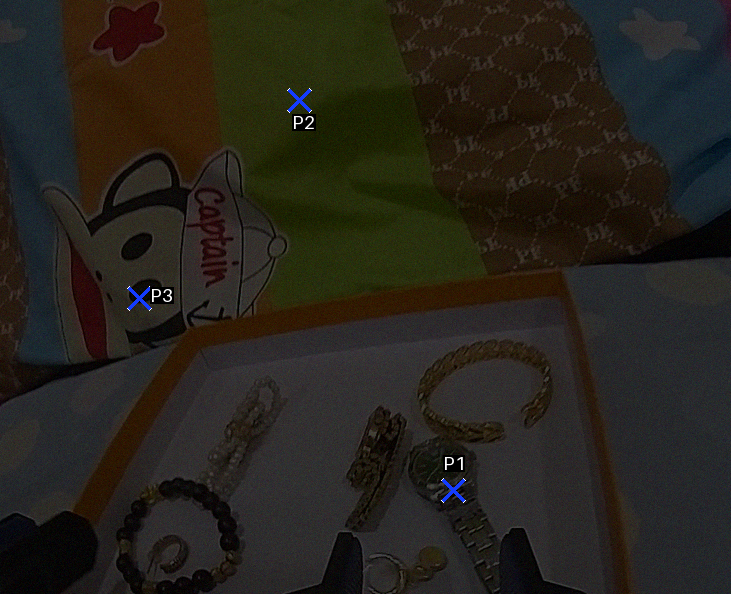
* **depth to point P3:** 394 millimeters
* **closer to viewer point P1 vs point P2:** point P1
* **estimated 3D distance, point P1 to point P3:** 311 millimeters
